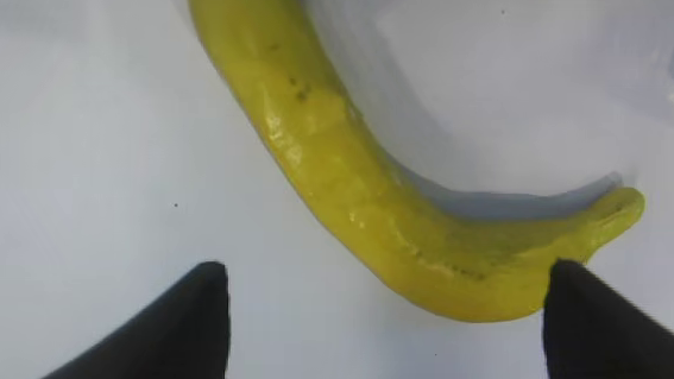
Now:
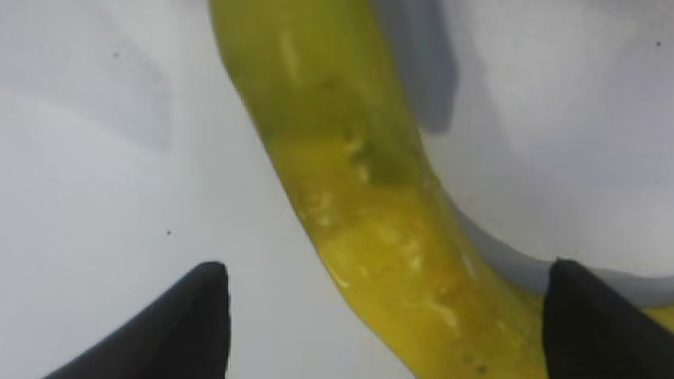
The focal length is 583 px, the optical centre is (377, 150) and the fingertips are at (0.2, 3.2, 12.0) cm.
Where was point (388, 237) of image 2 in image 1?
[332, 155]
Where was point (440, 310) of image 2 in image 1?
[379, 210]
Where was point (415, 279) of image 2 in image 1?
[357, 187]
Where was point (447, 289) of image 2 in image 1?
[382, 192]
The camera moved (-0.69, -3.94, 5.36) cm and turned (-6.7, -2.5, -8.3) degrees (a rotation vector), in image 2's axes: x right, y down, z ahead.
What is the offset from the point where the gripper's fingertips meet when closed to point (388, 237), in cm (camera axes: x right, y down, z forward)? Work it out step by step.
In image 1: (332, 155)
Lens distortion: small
Without the rotation = (332, 155) rotated by (6.7, 2.5, 8.3) degrees = (362, 82)
Parallax in y = 82 − 237 = -155 px
Pixels from centre = 82 − 150 = -68 px
Depth = (focal length × move down − pixels from centre × move ahead) ÷ parallax = (583 × (-3.94) − (-68) × 5.36) ÷ (-155) = (-2297.02 − (-364.48)) ÷ (-155) = -1932.54 ÷ (-155) = 12.5 cm
Right of the camera = (x − centre x) × depth ÷ focal length = (388 − 377) × 12.5 ÷ 583 = 0.2 cm
Down from the camera = (y − centre y) × depth ÷ focal length = (237 − 150) × 12.5 ÷ 583 = 1.9 cm
From the fingertips = (right, down, depth) − fingertips = (0.2, 1.9, 12.5) − (0.2, 3.2, 12.0) = (0.0, -1.3, 0.5) cm
Would the fingertips close on that exact spot? maybe
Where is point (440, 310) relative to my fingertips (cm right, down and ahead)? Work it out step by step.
In image 1: (379, 210)
Lens distortion: small
Without the rotation = (379, 210) rotated by (6.7, 2.5, 8.3) degrees = (401, 143)
Parallax in y = 143 − 310 = -167 px
Pixels from centre = 143 − 150 = -7 px
Depth = (focal length × move down − pixels from centre × move ahead) ÷ parallax = (583 × (-3.94) − (-7) × 5.36) ÷ (-167) = (-2297.02 − (-37.52)) ÷ (-167) = -2259.5 ÷ (-167) = 13.5 cm
Right of the camera = (x − centre x) × depth ÷ focal length = (440 − 377) × 13.5 ÷ 583 = 1.5 cm
Down from the camera = (y − centre y) × depth ÷ focal length = (310 − 150) × 13.5 ÷ 583 = 3.7 cm
From the fingertips = (right, down, depth) − fingertips = (1.5, 3.7, 13.5) − (0.2, 3.2, 12.0) = (1.3, 0.5, 1.5) cm
Would the fingertips close on that exact spot? maybe
